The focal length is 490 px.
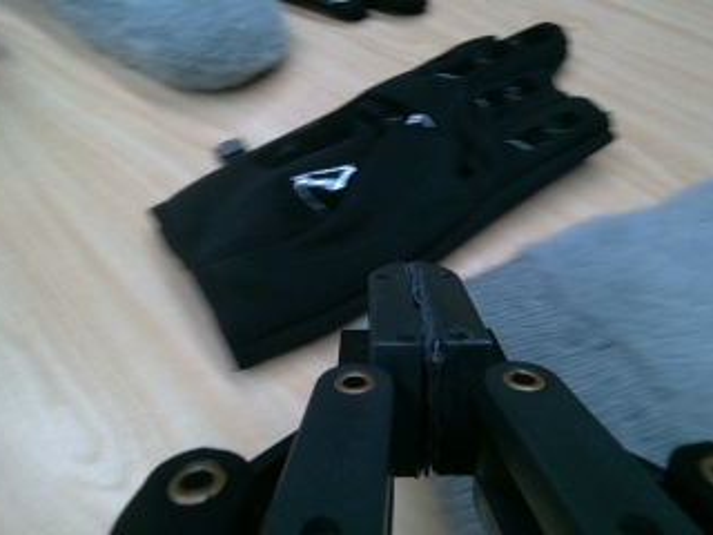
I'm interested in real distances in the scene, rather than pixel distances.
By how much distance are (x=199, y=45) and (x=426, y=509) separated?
236mm

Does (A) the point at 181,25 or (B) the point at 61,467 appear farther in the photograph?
(A) the point at 181,25

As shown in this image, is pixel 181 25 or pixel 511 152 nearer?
pixel 511 152

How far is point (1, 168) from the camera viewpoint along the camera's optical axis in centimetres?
22.8

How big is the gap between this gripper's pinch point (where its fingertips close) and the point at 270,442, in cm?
7.6

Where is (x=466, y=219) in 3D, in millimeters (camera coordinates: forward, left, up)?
(190, -44, 19)

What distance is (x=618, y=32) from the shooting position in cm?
26.4

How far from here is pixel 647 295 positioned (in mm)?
168

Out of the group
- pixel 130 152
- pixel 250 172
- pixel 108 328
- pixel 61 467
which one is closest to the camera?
pixel 61 467

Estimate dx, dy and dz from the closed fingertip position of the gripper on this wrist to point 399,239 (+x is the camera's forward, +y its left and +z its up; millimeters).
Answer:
(70, -5, 17)

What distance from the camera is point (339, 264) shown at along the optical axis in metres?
0.177

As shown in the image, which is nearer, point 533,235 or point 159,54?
point 533,235

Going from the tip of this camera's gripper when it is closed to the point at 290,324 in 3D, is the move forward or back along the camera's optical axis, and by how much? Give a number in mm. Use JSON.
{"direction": "forward", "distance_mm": 55}

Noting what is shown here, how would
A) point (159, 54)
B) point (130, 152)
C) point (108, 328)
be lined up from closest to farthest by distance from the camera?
point (108, 328) → point (130, 152) → point (159, 54)

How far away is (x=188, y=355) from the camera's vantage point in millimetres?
172

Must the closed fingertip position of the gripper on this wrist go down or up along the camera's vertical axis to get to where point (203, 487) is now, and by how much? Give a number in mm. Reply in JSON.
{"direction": "down", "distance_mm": 19}

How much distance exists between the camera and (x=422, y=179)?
0.194m

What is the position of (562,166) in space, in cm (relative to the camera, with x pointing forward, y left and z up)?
(19.8, -8.6, 4.2)

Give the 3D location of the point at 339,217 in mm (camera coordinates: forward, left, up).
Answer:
(185, 6, 19)

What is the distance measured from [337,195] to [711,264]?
14.2cm

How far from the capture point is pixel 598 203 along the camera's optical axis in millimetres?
201

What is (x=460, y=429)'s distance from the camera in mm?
76

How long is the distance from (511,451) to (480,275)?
12.7cm

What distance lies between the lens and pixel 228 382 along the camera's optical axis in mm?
166

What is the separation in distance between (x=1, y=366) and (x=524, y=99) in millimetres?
234

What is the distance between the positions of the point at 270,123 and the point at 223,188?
0.176ft
